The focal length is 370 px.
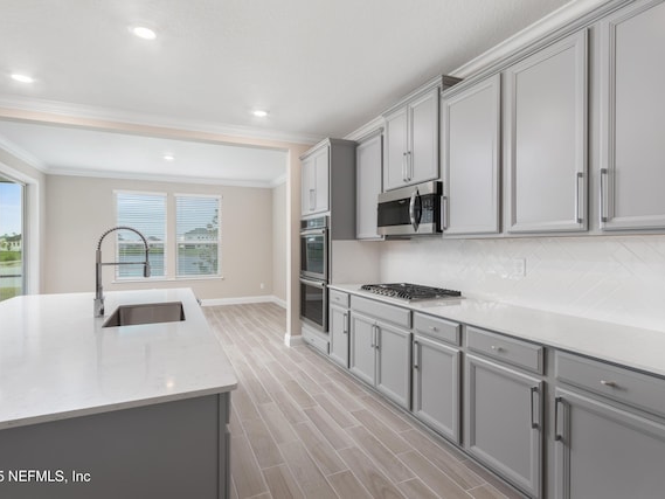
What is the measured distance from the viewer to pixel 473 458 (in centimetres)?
208

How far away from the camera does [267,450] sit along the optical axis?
2.33 meters

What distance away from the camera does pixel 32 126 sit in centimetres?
430

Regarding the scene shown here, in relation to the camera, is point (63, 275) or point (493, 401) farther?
point (63, 275)

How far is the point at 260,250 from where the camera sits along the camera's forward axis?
8077 mm

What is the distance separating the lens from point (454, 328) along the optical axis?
7.16ft

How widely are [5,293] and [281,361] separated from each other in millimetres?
4267

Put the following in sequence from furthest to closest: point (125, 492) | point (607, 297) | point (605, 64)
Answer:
1. point (607, 297)
2. point (605, 64)
3. point (125, 492)

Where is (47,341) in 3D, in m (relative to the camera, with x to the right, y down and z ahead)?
(-1.24, 0.40, 1.60)

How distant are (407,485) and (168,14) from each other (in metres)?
3.00

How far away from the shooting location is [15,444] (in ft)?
3.21

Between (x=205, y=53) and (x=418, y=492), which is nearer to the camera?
(x=418, y=492)

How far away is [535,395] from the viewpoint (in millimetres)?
1700

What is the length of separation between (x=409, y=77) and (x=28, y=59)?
9.37 feet

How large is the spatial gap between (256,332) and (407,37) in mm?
4291

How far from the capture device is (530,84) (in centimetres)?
201

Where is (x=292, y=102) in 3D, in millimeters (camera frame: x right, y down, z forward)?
(-376, -1402, 3480)

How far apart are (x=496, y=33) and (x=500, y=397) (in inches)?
86.9

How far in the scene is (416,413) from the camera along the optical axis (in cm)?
254

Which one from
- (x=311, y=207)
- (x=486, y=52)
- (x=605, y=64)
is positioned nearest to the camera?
(x=605, y=64)

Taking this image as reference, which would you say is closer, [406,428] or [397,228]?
[406,428]

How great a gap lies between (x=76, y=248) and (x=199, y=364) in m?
6.86

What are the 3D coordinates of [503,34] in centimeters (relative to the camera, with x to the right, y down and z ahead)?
(110, -138, 234)
